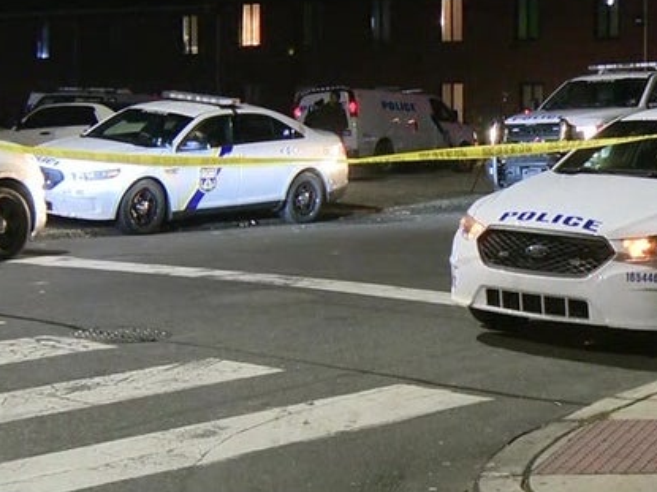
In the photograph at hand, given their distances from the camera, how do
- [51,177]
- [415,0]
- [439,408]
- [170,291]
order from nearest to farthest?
[439,408] < [170,291] < [51,177] < [415,0]

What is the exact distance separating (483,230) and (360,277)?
3.87 m

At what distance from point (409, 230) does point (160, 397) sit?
10598 mm

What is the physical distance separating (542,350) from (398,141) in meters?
22.7

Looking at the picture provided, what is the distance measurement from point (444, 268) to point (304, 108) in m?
18.2

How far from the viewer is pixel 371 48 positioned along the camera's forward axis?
5173cm

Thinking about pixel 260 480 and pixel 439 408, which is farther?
pixel 439 408

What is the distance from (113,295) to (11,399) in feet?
13.3

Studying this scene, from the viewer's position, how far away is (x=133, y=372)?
9282 millimetres

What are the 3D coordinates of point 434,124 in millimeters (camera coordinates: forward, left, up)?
(34209, -2423, 2785)

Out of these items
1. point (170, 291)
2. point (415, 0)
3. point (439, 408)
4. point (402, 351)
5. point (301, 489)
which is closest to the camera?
point (301, 489)

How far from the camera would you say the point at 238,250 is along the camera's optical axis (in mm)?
16184

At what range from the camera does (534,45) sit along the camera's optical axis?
49.1 meters

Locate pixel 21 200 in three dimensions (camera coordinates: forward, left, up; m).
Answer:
(15.45, 3.14, 0.47)

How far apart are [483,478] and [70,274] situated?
7845mm

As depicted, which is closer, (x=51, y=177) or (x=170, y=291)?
(x=170, y=291)

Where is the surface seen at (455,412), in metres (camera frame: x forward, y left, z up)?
(8.36, -0.70, -0.92)

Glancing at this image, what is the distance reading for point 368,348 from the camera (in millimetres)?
10169

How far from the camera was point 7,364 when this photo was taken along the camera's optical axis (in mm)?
9519

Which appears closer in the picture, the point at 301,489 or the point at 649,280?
the point at 301,489

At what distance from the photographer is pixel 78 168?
17986 millimetres

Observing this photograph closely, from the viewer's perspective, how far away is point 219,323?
1113 cm

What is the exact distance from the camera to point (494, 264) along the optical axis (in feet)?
32.7
